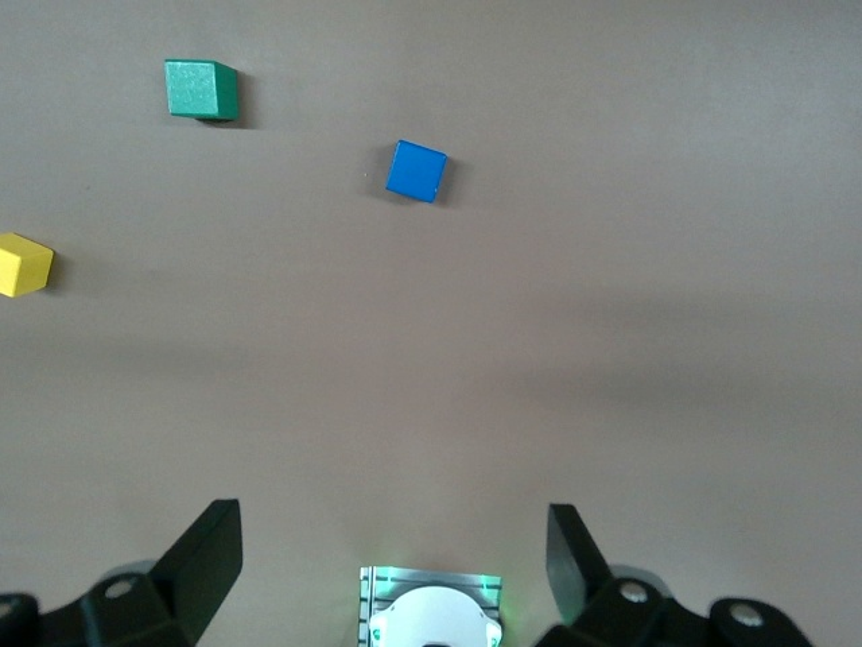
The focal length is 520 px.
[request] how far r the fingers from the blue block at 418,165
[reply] roughly 40.6 cm
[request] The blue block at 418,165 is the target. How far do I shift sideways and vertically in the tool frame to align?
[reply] 0.2 cm left and 17.5 cm up
